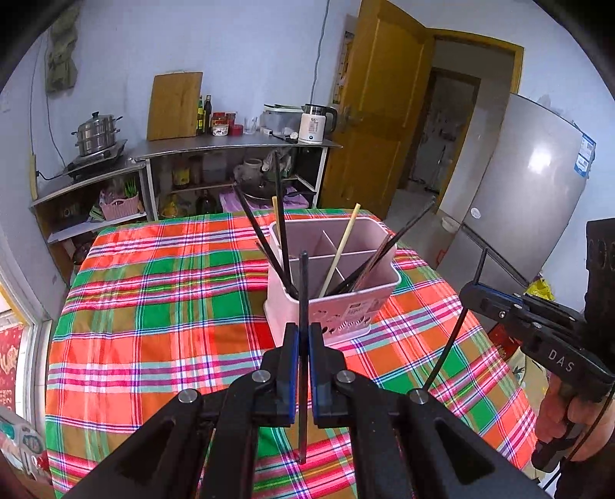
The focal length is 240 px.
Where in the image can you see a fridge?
[531,184]

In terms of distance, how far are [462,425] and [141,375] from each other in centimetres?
31.3

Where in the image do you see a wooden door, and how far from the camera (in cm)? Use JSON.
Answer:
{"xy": [377, 115], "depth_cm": 136.4}

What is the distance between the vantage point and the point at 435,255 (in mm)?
1929

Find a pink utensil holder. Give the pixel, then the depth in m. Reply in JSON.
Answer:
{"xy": [346, 315], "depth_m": 0.275}

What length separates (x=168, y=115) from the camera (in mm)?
1018

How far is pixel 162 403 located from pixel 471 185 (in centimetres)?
314.1

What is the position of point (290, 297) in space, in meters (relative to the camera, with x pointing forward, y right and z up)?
(0.229, -0.013, -0.028)

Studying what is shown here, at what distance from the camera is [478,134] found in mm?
1844

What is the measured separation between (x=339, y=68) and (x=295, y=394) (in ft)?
6.439

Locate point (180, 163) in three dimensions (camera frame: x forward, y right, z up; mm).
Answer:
(1199, -757, 642)

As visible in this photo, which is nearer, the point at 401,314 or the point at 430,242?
the point at 401,314

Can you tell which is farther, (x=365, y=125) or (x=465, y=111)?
(x=465, y=111)

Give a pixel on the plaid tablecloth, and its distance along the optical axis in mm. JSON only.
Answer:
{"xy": [154, 307], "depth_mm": 292}

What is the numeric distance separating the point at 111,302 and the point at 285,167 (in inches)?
59.74

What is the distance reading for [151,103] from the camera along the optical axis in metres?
0.921

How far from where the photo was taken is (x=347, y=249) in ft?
1.056

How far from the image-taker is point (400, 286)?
416 mm

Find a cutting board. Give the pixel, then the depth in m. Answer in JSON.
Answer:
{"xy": [175, 106], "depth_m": 1.000}

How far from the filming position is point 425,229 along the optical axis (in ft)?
7.443

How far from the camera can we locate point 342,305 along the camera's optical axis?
0.252 metres

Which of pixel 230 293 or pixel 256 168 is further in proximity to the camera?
pixel 256 168

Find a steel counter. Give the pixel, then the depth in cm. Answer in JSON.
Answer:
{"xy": [237, 142], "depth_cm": 107.4}
